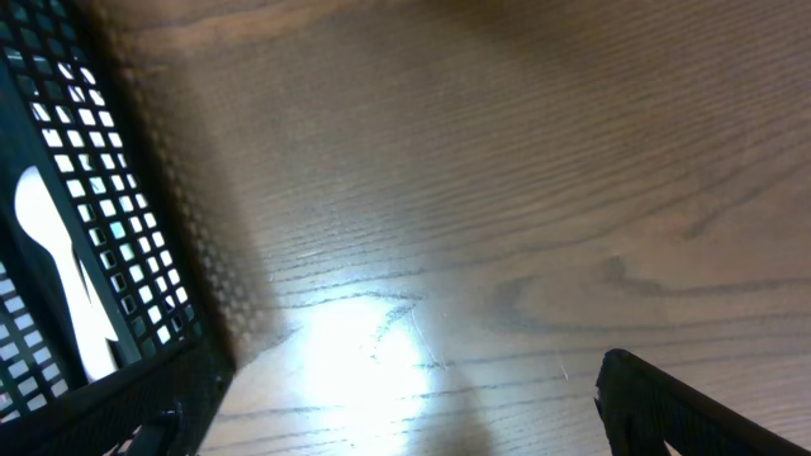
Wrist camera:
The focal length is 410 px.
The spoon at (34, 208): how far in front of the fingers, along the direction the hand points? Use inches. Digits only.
6.4

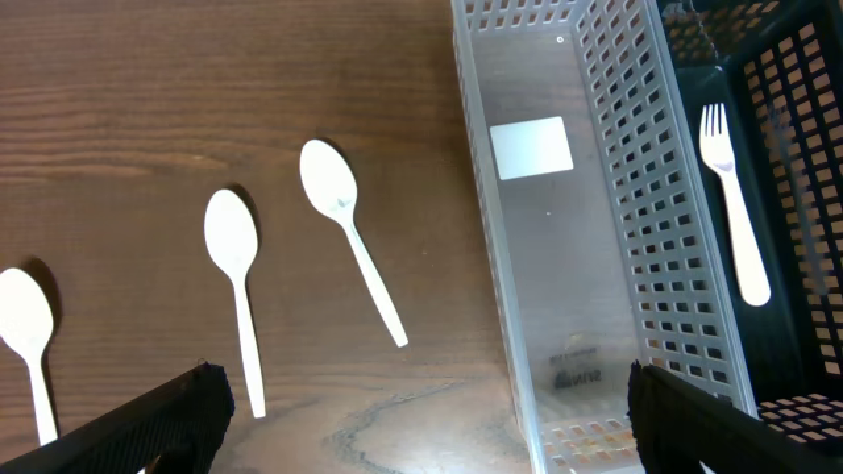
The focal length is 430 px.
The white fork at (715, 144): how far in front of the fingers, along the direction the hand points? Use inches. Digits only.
10.5

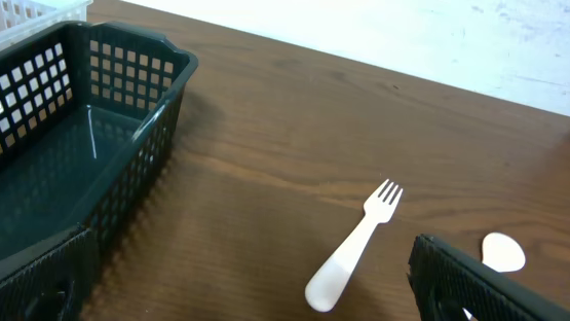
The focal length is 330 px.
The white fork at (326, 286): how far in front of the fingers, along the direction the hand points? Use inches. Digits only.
4.0

